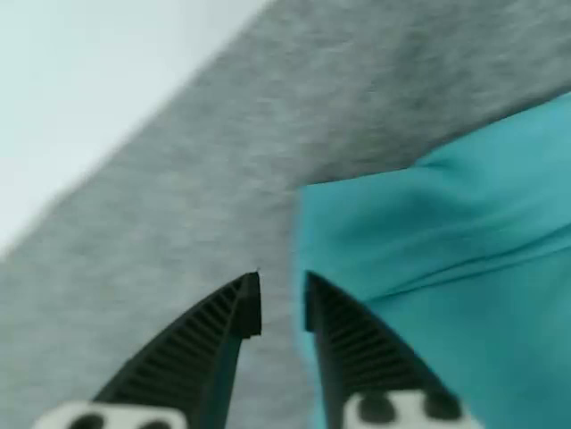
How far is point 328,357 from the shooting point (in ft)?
0.310

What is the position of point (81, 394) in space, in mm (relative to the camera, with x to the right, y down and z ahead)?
(-120, 105, 238)

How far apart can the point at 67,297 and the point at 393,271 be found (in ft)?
0.682

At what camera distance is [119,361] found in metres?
0.233

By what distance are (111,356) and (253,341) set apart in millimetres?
94

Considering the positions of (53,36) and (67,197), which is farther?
(67,197)

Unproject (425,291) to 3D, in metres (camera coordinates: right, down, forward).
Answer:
(0.062, 0.033, 0.176)

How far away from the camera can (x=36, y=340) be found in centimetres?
26.4

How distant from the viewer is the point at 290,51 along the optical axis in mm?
236

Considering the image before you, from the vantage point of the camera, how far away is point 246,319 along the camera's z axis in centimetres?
11.9

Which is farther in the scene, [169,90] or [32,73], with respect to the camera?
[169,90]

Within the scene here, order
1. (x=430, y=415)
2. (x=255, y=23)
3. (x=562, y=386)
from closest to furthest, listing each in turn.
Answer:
(x=430, y=415), (x=562, y=386), (x=255, y=23)

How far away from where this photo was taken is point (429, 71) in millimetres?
199

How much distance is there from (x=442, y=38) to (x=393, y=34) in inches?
0.99

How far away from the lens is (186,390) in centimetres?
8.3

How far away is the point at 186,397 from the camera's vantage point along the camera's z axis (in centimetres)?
8.1

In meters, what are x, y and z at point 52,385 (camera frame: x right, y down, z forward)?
(-0.143, 0.105, 0.249)

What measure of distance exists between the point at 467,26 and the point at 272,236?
5.55 inches

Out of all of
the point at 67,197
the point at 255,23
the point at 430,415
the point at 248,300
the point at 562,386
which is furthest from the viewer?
the point at 67,197

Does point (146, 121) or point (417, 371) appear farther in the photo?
point (146, 121)

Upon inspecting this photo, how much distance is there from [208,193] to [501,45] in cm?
16.7

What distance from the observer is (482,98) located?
0.185m

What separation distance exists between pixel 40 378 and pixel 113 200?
121mm
